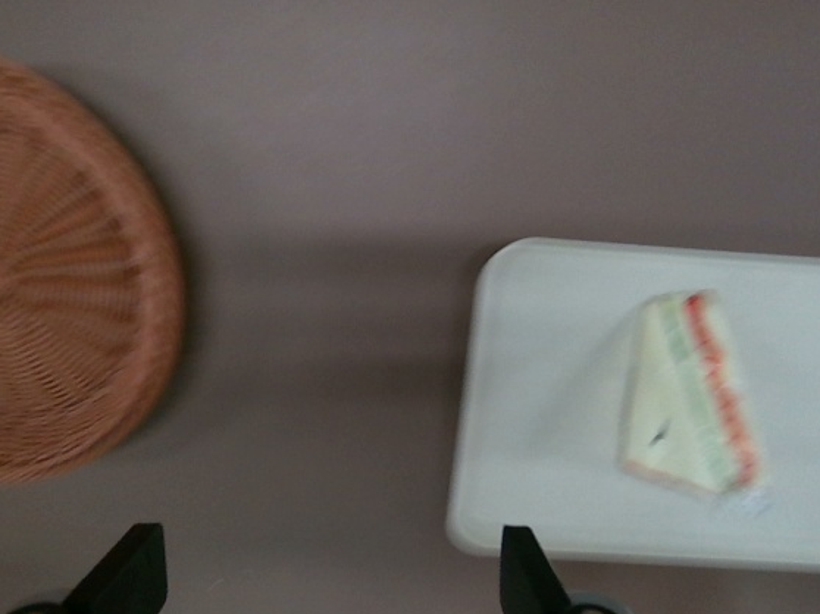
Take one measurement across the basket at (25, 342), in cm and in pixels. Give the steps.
True span ≈ 26.7 cm
Opposite edges: (46, 78), (46, 475)
Apparent span = 475 - 78 = 397 px
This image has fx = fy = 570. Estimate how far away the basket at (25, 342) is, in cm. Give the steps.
Depth = focal length × true span / apparent span = 570 × 26.7 / 397 = 38.3 cm
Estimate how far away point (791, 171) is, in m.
0.399
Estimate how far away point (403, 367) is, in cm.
44.7
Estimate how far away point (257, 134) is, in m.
0.390
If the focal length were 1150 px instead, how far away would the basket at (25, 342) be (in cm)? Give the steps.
Depth = focal length × true span / apparent span = 1150 × 26.7 / 397 = 77.3 cm
